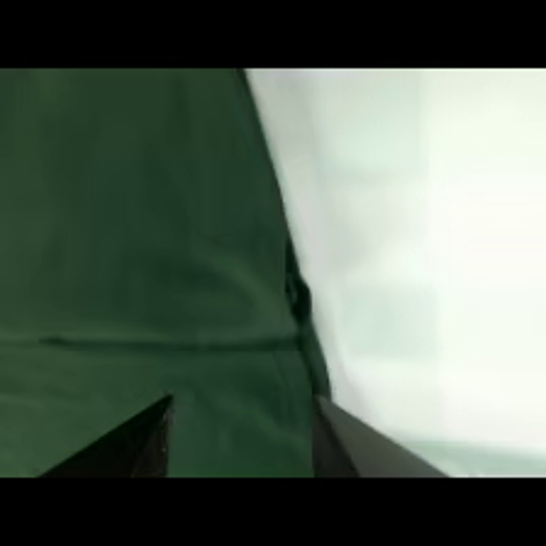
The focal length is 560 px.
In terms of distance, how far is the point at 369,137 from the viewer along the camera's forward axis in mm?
187

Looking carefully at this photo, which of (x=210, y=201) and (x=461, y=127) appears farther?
(x=210, y=201)

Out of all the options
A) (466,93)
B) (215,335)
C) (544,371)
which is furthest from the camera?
(215,335)

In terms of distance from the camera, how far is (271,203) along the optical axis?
0.725 feet

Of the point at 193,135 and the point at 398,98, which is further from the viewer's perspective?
the point at 193,135

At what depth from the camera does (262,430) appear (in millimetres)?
291

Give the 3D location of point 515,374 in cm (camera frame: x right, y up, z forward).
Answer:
(10.6, -2.7, 21.3)

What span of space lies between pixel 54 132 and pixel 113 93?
0.039 metres

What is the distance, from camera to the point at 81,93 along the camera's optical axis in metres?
0.229

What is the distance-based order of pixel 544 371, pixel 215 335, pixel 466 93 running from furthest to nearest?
1. pixel 215 335
2. pixel 544 371
3. pixel 466 93

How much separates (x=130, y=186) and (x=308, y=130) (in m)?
0.086

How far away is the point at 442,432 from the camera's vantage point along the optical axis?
24.6cm

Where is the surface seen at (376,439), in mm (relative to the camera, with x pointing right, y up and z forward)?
(39, -38, 154)

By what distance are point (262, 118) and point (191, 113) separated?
2.9cm

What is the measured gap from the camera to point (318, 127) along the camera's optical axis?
194 mm

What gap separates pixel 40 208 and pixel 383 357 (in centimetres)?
17.5

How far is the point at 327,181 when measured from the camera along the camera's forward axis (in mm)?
204

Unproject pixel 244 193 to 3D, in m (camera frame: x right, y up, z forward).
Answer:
(0.003, 0.044, 0.223)

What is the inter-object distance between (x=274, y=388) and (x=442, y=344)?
0.086m

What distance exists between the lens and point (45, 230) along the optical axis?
275 millimetres

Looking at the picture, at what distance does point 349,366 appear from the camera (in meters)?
0.250

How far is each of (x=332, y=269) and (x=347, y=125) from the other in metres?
0.059

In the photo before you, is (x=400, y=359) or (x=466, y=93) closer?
(x=466, y=93)
